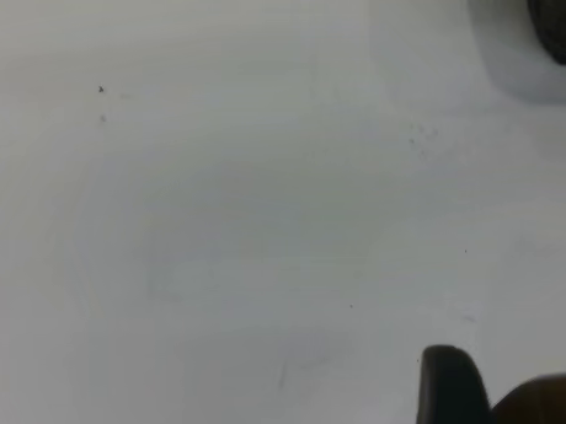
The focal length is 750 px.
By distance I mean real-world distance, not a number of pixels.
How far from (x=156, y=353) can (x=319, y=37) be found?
0.23 meters

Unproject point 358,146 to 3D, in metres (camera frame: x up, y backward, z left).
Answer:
(0.040, -0.463, -0.047)

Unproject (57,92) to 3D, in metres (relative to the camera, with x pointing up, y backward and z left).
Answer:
(0.074, -0.476, 0.139)

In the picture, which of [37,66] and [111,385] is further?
[37,66]

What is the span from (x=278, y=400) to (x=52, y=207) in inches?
6.84

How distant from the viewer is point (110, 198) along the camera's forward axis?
1.477 feet

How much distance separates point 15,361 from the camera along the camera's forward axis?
0.42 metres

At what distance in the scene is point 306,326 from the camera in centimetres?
42.2

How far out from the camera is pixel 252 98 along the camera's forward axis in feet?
1.56

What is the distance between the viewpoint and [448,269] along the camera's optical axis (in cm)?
43.3

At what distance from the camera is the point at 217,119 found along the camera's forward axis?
0.47m

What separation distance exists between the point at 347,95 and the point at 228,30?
0.294 ft

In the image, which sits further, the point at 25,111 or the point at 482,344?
the point at 25,111

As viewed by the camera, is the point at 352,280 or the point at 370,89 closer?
the point at 352,280

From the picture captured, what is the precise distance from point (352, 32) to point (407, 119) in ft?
0.23

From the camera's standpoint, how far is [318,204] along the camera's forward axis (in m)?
0.45

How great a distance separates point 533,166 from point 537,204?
0.03 meters

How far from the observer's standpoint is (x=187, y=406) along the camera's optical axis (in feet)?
1.33

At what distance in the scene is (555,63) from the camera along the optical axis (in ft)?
1.59

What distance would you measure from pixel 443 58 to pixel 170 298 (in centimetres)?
23.1

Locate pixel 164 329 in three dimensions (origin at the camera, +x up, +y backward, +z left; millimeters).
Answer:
(-66, -422, 66)
